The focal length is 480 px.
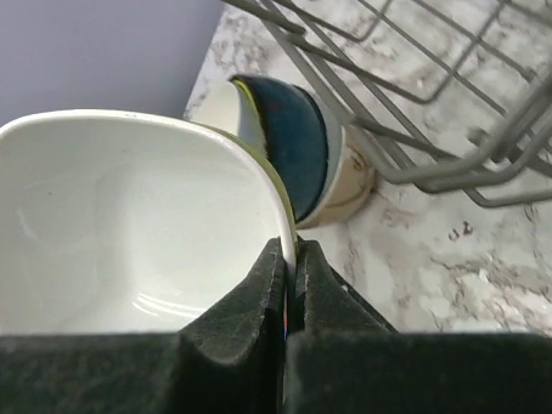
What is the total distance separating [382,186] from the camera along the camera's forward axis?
0.397 m

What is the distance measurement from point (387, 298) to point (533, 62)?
0.659 ft

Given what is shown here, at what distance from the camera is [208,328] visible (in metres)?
0.081

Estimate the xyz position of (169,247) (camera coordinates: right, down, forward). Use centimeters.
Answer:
(-3.9, 1.5, 18.0)

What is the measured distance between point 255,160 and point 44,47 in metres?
0.720

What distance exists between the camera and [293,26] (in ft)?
0.941

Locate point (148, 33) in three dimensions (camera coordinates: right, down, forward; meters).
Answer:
(-0.204, -0.281, 0.775)

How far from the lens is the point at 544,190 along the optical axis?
27.9 cm

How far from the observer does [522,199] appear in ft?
0.926

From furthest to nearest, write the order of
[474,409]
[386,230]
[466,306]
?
[386,230] > [466,306] > [474,409]

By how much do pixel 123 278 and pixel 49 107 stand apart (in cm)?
67.8

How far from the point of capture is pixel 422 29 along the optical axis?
0.391 metres

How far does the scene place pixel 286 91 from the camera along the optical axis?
0.344 meters

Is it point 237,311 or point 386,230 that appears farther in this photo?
point 386,230

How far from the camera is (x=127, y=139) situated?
145 millimetres

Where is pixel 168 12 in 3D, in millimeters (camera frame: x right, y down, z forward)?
(-173, -315, 772)

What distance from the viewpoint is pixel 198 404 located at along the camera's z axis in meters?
0.045

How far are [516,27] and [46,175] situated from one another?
12.30 inches

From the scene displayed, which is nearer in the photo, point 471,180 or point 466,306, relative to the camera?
point 471,180

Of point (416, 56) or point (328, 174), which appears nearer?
point (328, 174)

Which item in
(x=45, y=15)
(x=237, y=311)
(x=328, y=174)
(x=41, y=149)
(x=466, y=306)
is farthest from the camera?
(x=45, y=15)

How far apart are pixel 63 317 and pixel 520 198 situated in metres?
0.254

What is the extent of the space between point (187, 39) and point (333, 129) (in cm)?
54.4
